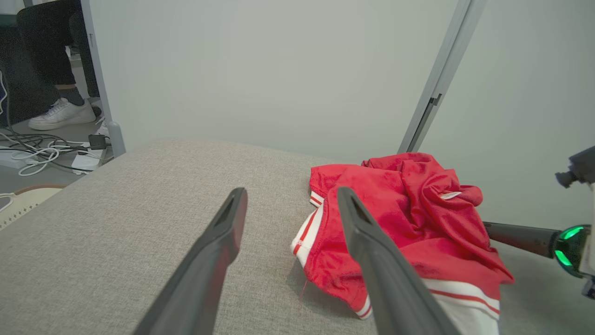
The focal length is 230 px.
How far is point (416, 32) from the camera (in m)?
0.575
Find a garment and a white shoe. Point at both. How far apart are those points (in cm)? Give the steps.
Garment: at (409, 218), depth: about 28.0 cm
White shoe: at (62, 113), depth: about 112.1 cm
Difference across the image: about 138.2 cm
Depth difference = 112.1 - 28.0 = 84.1 cm
Straight-line distance = sqrt(difference across the image^2 + depth difference^2) = sqrt(138.2^2 + 84.1^2) = 161.8 cm
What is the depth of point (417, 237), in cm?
25.9
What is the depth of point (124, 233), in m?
0.227
